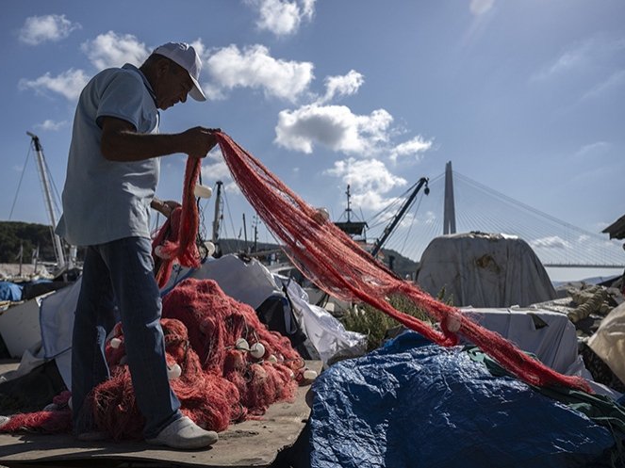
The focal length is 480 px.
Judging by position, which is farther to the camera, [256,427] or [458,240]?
[458,240]

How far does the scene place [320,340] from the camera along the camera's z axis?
4.87 meters

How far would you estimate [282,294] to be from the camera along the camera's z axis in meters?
4.78

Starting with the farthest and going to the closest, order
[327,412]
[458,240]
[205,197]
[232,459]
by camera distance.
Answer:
1. [458,240]
2. [205,197]
3. [327,412]
4. [232,459]

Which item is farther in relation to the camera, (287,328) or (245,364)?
(287,328)

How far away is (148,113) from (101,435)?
4.68ft

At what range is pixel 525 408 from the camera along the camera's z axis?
1.95 m

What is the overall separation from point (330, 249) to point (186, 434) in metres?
1.00

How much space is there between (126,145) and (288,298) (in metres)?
3.28

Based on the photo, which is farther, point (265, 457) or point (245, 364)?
point (245, 364)

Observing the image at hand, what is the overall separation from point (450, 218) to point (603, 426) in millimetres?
28143

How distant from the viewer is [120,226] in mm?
2031

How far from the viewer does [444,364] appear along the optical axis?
2.25 metres

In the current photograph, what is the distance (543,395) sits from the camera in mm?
1995

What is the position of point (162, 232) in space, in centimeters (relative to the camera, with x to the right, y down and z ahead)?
(-106, -1, 340)

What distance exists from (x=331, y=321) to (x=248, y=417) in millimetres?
2700

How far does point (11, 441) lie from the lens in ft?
6.77

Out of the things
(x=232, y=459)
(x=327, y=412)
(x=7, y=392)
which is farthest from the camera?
(x=7, y=392)

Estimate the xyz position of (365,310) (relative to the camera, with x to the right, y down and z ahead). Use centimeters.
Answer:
(64, 93, 588)

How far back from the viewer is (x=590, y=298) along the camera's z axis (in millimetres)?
5397

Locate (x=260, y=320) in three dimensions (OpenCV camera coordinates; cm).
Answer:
(-49, 82, 459)

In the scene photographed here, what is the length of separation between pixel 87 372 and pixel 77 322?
24cm

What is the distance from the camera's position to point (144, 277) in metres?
2.05
